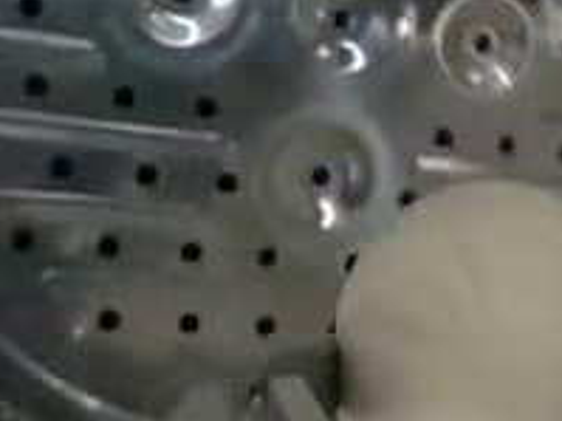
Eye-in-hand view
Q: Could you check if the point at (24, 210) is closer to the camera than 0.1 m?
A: no
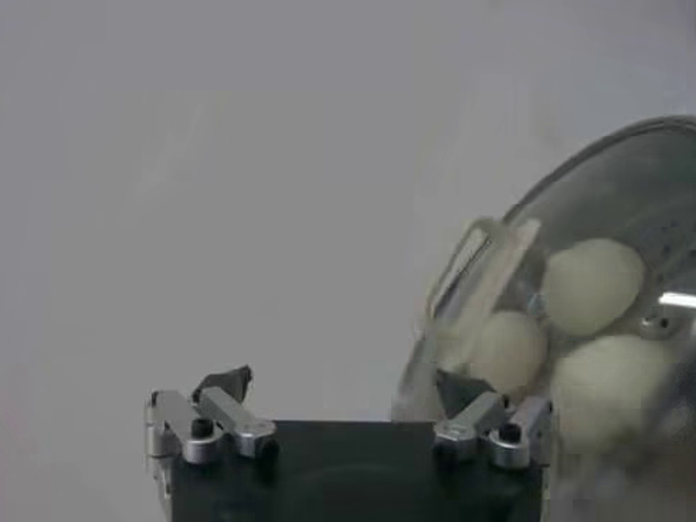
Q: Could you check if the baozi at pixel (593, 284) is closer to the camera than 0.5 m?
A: yes
